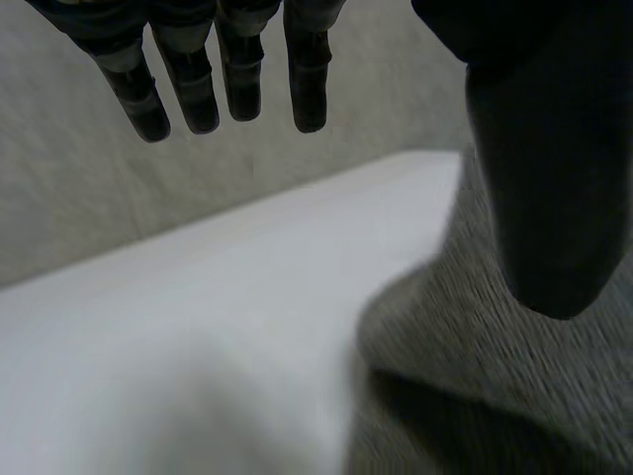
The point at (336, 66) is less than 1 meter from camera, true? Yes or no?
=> yes
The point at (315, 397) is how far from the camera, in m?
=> approximately 0.239 meters
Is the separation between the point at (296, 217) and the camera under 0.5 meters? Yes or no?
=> no
